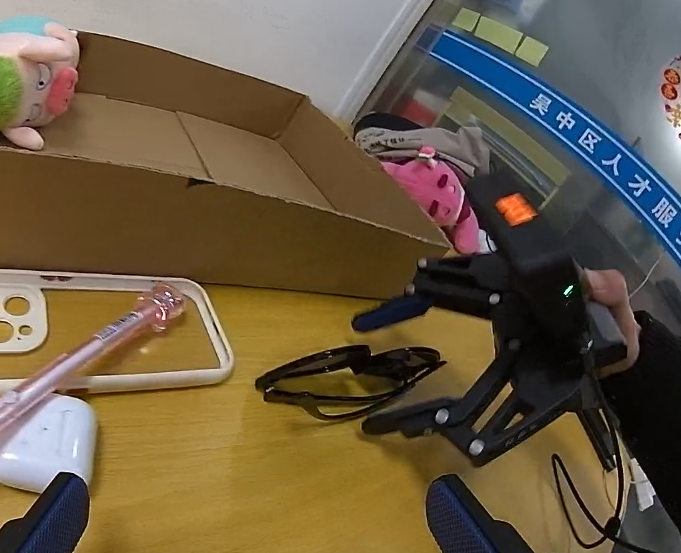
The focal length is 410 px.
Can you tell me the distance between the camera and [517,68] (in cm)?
92.7

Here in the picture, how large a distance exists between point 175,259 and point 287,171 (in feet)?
1.019

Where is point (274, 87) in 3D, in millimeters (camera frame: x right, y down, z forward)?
(-79, -271, 532)

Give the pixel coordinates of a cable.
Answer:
[591, 511]

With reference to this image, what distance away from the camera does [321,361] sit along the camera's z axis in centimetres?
23.5

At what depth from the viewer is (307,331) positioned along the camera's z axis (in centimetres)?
28.8

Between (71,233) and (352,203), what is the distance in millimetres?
342

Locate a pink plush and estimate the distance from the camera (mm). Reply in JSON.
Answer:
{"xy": [437, 197], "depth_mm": 668}

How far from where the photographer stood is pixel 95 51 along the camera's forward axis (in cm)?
36.1

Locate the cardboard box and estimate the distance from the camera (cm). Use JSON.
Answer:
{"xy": [131, 217], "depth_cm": 18.4}

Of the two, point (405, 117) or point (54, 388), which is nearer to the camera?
point (54, 388)

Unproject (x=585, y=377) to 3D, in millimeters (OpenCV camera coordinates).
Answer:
(143, 48, 199)

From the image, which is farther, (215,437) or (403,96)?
(403,96)

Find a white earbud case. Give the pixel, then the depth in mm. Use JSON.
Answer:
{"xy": [44, 444], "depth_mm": 109}

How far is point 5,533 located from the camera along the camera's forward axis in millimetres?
50

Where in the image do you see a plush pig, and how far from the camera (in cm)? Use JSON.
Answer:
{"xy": [17, 81], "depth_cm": 20.9}

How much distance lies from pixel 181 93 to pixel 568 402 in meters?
0.520

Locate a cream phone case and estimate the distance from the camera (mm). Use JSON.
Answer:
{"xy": [28, 335], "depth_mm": 154}

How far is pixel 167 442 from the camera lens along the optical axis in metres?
0.161

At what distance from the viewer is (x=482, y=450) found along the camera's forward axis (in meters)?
0.194

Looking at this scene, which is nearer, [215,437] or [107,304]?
[215,437]

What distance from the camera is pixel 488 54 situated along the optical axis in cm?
98.5

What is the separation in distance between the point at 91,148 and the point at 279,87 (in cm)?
30.7
